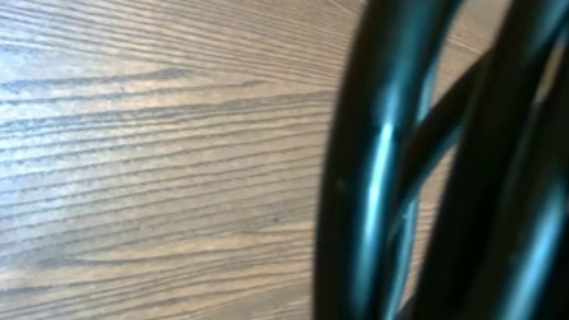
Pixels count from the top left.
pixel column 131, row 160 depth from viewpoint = 33.2 cm
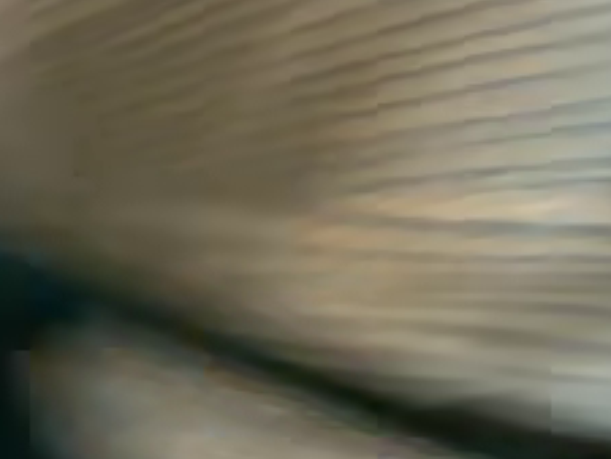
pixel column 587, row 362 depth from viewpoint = 23.2 cm
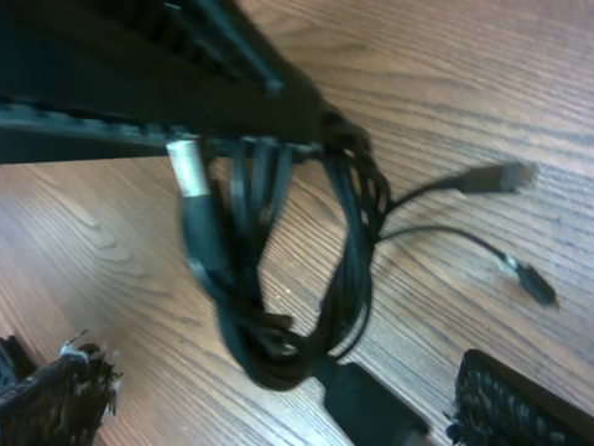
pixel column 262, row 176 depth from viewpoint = 10.7 cm
